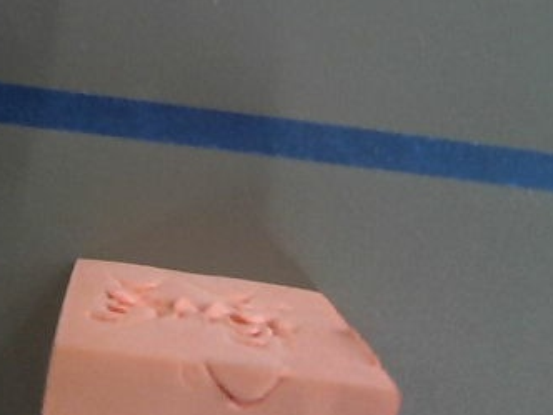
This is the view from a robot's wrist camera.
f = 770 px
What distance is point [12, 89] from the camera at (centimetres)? 17.6 cm
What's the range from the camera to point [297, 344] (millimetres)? 154 mm
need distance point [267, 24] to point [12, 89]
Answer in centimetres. 6.3 cm
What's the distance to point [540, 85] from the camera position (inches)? 7.9 in
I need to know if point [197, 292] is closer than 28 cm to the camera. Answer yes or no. Yes
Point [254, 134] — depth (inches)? 7.4 in
